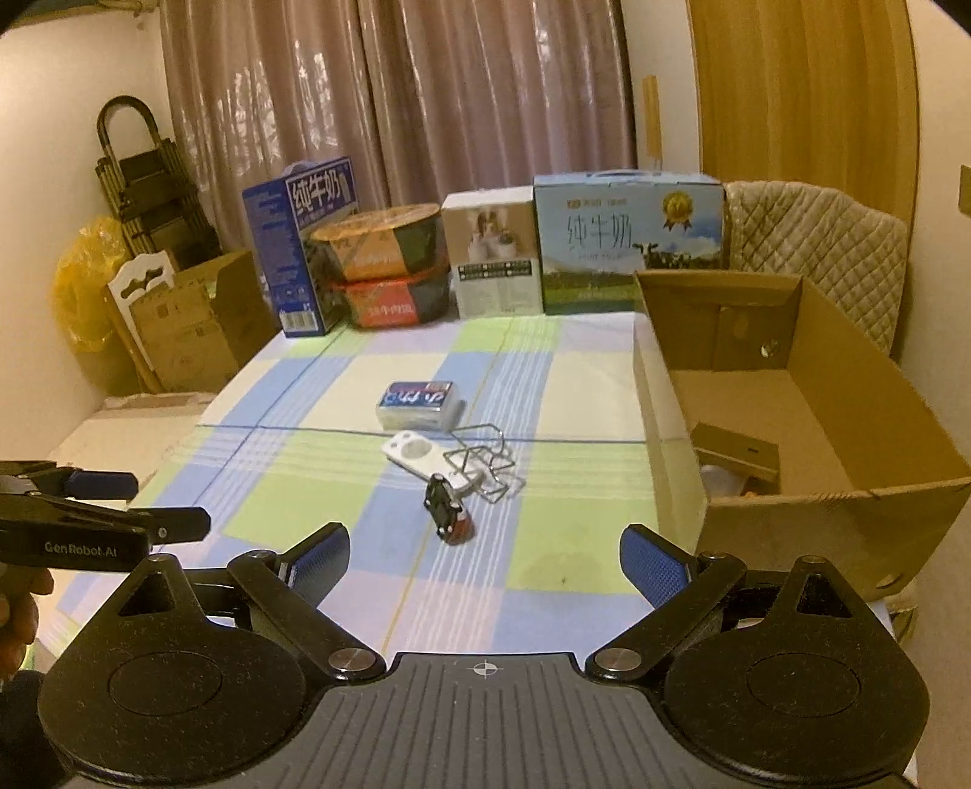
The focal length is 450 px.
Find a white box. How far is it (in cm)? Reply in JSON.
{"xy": [494, 258], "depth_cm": 62.4}
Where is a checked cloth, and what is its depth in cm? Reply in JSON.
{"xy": [364, 504], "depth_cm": 41.1}
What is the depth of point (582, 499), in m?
0.382
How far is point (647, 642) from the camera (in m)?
0.060
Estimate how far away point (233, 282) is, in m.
1.162
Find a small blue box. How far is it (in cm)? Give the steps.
Position in the image: (419, 402)
Edge pixels: (419, 381), (419, 431)
Apparent size = 431 - 381 = 50 px
True size ≈ 5.7 cm
Distance = focal length * true size / apparent size = 450 * 5.7 / 50 = 51.3 cm
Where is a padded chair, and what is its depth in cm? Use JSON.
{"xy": [819, 243], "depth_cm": 58.4}
